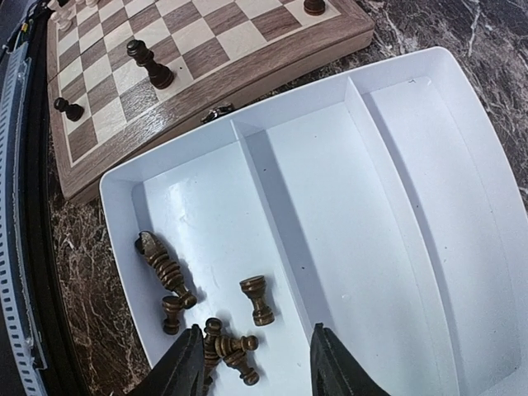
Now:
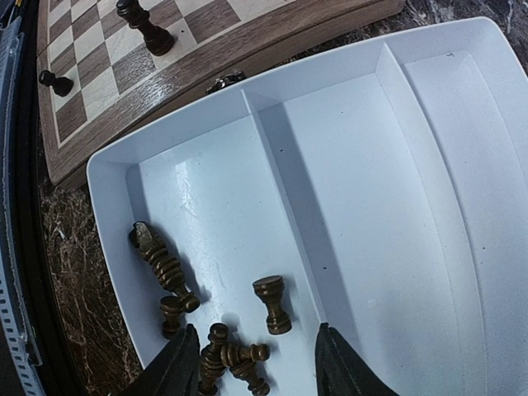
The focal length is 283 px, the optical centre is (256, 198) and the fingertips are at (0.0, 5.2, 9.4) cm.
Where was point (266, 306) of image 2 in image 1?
[252, 301]
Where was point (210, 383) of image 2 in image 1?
[206, 373]
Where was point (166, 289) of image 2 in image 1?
[167, 289]
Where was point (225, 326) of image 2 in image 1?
[219, 321]
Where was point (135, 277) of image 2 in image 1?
[140, 279]
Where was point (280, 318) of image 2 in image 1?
[263, 311]
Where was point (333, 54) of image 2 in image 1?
[307, 89]
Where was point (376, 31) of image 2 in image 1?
[347, 64]
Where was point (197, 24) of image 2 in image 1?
[193, 62]
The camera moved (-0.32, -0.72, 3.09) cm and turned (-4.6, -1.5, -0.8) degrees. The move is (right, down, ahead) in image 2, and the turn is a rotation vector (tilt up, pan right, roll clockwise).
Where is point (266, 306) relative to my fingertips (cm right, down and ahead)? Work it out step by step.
In image 1: (252, 301)
Lens distortion: small
Corrected for the turn = (252, 301) rotated by (4.6, 1.5, 0.8) degrees = (258, 276)
Disparity in y = 276 - 306 = -30 px
Pixels from centre = 276 - 198 = 78 px
Depth = (focal length * move down - pixels from centre * move ahead) / disparity = (283 * (-0.72) - 78 * 3.09) / (-30) = (-203.76 - 241.02) / (-30) = -444.78 / (-30) = 14.8 cm
Right of the camera ≈ 0.6 cm
Down from the camera ≈ 5.9 cm
Offset = (right, down, depth) - fingertips = (0.6, 5.9, 14.8) - (0.0, 5.2, 9.4) = (0.6, 0.7, 5.4) cm
Between the fingers? no
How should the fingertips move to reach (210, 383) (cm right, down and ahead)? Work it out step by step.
In image 1: (206, 373)
Lens distortion: large, but it mostly cancels out here
Corrected for the turn = (206, 373) rotated by (4.6, 1.5, 0.8) degrees = (213, 342)
Disparity in y = 342 - 383 = -41 px
Pixels from centre = 342 - 198 = 144 px
Depth = (focal length * move down - pixels from centre * move ahead) / disparity = (283 * (-0.72) - 144 * 3.09) / (-41) = (-203.76 - 444.96) / (-41) = -648.72 / (-41) = 15.8 cm
Right of the camera ≈ -3.0 cm
Down from the camera ≈ 12.2 cm
Offset = (right, down, depth) - fingertips = (-3.0, 12.2, 15.8) - (0.0, 5.2, 9.4) = (-3.0, 7.0, 6.4) cm
Between the fingers? no
